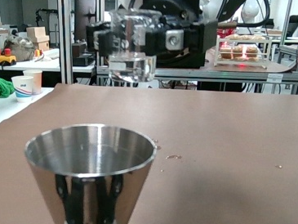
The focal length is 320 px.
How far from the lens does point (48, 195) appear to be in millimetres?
102

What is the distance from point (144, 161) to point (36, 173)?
39mm

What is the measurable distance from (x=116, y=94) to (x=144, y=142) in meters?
1.118

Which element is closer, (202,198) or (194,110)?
(202,198)

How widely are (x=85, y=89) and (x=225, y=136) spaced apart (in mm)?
679

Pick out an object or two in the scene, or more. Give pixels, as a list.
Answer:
- glass cup (132, 46)

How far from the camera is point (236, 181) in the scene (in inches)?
22.67

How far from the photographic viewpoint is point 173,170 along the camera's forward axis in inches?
23.88

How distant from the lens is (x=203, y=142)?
766 millimetres

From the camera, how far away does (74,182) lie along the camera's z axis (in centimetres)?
9.6

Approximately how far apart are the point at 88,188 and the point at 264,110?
1060 mm

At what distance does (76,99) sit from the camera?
1132 mm

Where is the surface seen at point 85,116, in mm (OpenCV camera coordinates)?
(-189, 14, 930)

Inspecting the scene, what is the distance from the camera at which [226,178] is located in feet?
1.918

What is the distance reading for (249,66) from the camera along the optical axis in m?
2.081

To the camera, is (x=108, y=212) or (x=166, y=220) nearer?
(x=108, y=212)

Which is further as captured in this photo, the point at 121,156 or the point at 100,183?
the point at 121,156

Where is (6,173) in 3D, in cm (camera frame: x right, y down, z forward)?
(-26.6, 11.2, 55.6)
